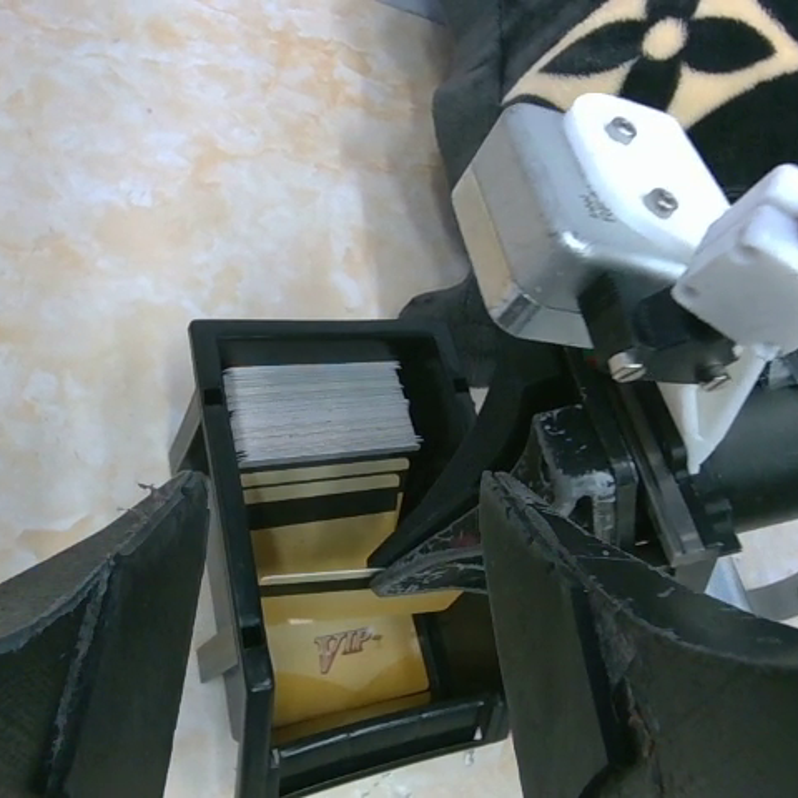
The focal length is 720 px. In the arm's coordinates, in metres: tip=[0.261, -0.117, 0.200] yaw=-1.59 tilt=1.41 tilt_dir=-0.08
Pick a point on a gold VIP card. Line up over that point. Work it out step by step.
Gold VIP card: at (348, 664)
Going straight down, the gripper lands at: (226, 617)
Gap right in the image ≈ 0.072 m
Gap up in the image ≈ 0.002 m
Image right, in the arm's axes = (cos(yaw), sin(yaw)) = (cos(-1.59), sin(-1.59)) = (-0.019, -1.000)
Image up, in the arm's axes = (-sin(yaw), cos(yaw)) = (1.000, -0.019)
Move = gap right × image right + gap up × image up = 0.072 × (-0.019, -1.000) + 0.002 × (1.000, -0.019) = (0.001, -0.072) m
New position = tip + move = (0.261, -0.117) + (0.001, -0.072) = (0.262, -0.189) m
Length of the move = √(0.001² + (-0.072)²) = 0.072 m
Lined up before the move (within 0.02 m)? 0.072 ≥ 0.02, so no
